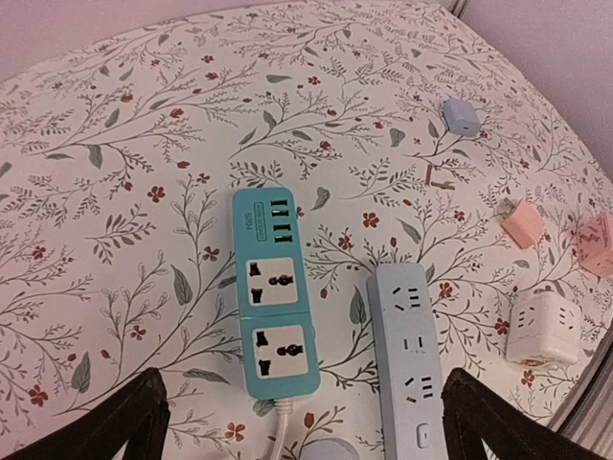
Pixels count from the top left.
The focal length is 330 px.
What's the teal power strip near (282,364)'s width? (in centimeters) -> 4.8
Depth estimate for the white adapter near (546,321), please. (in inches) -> 8.5
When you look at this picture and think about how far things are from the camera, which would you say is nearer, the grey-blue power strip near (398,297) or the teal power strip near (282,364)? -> teal power strip
